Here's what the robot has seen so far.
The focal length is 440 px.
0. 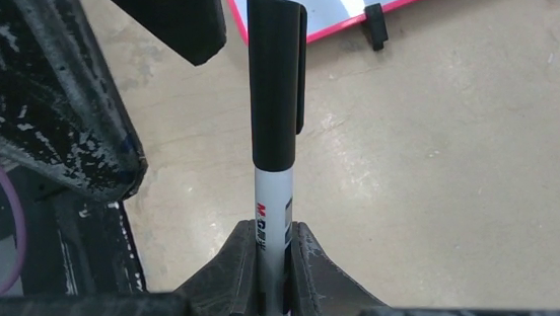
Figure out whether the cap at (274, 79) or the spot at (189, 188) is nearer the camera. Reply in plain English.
Pretty sure it's the cap at (274, 79).

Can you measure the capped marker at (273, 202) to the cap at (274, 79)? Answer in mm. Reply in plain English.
Roughly 32 millimeters in a straight line.

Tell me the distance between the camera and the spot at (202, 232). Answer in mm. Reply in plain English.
It's 377 millimeters away.

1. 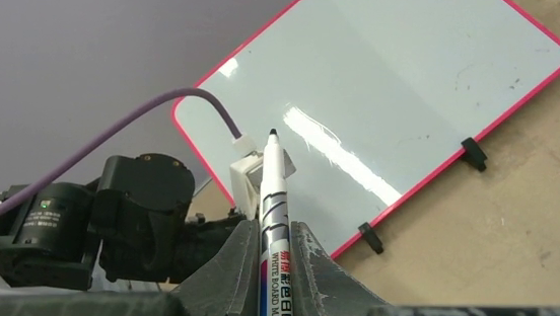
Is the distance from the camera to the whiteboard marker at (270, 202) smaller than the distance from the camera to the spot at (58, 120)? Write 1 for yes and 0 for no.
1

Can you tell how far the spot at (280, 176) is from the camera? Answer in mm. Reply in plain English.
The spot at (280, 176) sits about 162 millimeters away.

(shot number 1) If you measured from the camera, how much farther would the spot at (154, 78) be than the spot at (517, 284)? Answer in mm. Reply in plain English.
Depth difference is 312 millimeters.

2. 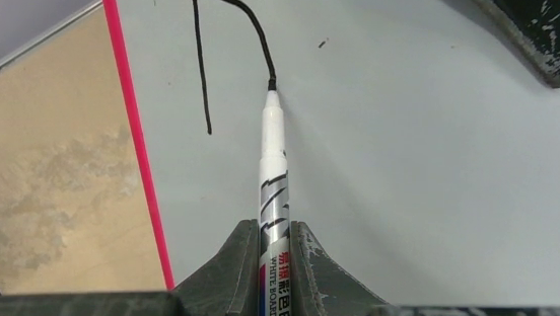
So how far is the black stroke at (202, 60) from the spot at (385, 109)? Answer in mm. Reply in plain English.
Around 70 millimeters, point to point.

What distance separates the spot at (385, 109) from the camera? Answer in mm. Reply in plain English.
The camera is 158 millimeters from the spot at (385, 109).

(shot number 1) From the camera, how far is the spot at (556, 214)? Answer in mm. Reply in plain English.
431 millimeters or so.

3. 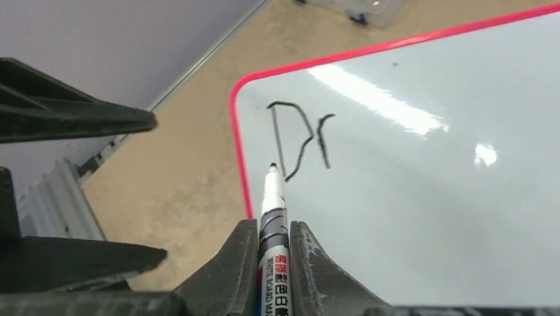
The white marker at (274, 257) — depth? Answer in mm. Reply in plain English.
Roughly 123 millimeters.

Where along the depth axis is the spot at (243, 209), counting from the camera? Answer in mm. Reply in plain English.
Roughly 540 millimeters from the viewpoint.

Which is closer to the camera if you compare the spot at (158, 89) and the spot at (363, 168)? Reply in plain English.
The spot at (363, 168).

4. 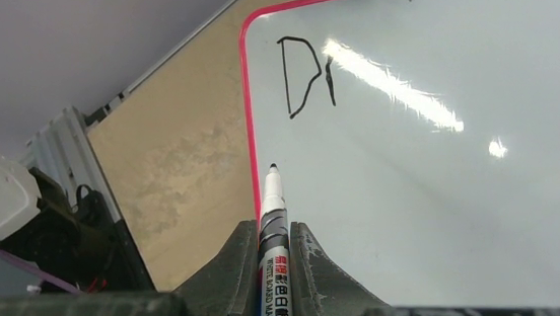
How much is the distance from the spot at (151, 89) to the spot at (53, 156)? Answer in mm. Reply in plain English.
Best guess: 190 millimeters.

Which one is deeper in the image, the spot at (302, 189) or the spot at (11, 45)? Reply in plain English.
The spot at (11, 45) is the more distant one.

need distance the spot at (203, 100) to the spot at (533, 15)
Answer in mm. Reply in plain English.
The distance is about 427 millimeters.

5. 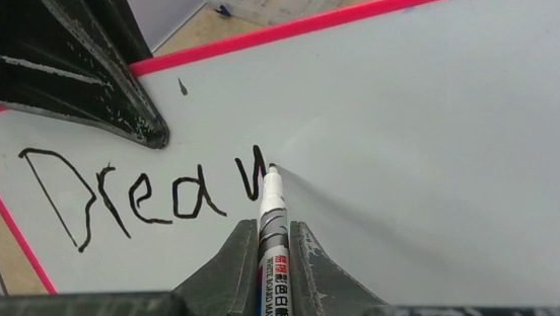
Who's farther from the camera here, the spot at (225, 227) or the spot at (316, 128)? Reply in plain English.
The spot at (225, 227) is farther.

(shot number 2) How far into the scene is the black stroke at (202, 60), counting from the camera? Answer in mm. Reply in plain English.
I'd estimate 166 millimeters.

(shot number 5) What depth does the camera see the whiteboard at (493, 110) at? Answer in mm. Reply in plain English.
165 millimeters or so.

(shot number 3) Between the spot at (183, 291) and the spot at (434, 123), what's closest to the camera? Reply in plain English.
That would be the spot at (183, 291).

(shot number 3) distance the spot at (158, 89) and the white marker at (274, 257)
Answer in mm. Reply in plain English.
Just about 670 millimeters.

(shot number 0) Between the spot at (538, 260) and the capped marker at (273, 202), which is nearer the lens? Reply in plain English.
The capped marker at (273, 202), I think.

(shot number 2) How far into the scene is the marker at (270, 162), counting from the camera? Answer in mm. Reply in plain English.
About 136 millimeters.

